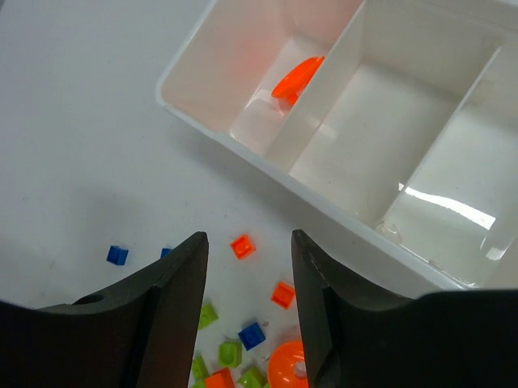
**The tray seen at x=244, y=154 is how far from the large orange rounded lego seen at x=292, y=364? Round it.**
16 cm

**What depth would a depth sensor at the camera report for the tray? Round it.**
19 cm

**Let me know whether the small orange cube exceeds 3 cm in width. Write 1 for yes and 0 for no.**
0

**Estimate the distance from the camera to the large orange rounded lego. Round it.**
24 cm

